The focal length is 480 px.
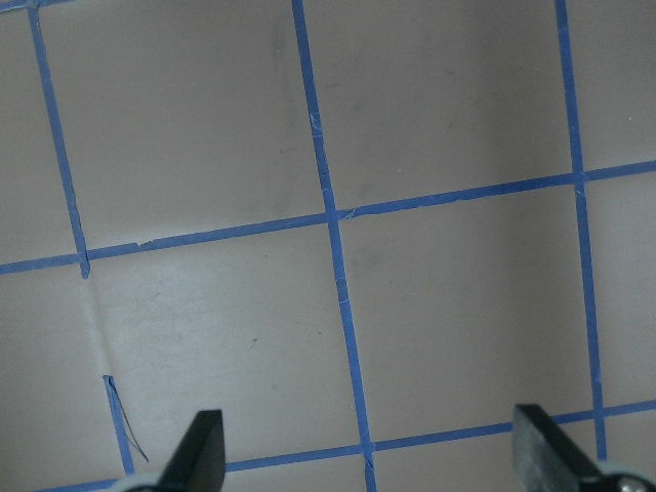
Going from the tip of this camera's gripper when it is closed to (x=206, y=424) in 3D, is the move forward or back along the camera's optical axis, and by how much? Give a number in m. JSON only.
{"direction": "back", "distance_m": 0.027}

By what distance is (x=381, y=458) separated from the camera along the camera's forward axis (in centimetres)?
49.1

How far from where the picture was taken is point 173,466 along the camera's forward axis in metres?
0.113

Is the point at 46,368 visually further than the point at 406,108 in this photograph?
Yes

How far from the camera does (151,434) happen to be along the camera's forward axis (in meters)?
0.488

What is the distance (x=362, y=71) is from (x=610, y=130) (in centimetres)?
24.1

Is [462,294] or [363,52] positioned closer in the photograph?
[363,52]

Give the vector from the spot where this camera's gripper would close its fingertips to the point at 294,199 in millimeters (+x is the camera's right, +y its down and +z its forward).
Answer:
(-46, -102, 298)

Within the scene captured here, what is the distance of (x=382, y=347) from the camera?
0.476 m

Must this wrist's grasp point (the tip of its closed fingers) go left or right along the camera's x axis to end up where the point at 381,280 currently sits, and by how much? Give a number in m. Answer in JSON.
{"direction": "right", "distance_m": 0.039}

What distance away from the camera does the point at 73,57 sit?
442 millimetres

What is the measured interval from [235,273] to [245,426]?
0.160 m

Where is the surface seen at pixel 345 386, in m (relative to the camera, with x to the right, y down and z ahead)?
(0.016, 0.142, 0.481)

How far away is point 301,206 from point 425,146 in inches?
5.15

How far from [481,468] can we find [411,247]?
243 mm

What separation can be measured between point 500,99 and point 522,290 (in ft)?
0.604

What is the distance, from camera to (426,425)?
48.6 centimetres

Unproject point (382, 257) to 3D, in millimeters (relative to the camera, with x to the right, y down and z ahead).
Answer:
(51, 11, 464)

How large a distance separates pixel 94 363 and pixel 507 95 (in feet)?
1.573

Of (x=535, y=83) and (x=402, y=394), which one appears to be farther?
(x=402, y=394)

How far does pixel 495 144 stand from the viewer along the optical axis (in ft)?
1.478

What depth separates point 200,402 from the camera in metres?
0.484

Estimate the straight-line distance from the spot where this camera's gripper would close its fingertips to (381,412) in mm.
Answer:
345

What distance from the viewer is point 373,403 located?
0.483m

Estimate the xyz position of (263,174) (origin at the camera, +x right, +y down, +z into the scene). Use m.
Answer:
(-0.063, -0.068, 0.455)
